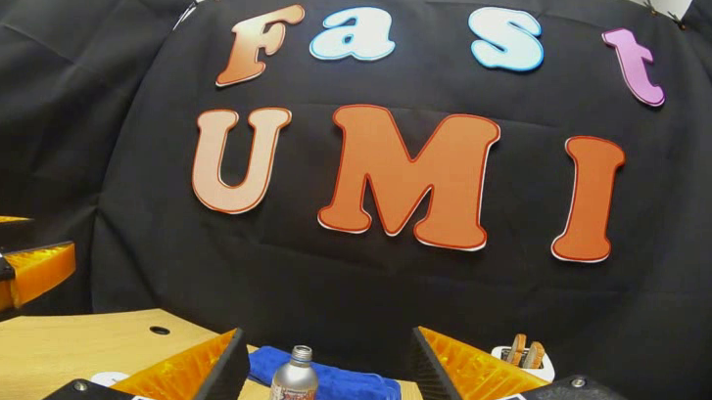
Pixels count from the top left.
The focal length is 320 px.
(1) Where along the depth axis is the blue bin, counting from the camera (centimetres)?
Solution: can't see any blue bin
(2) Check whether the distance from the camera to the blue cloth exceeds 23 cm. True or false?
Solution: true
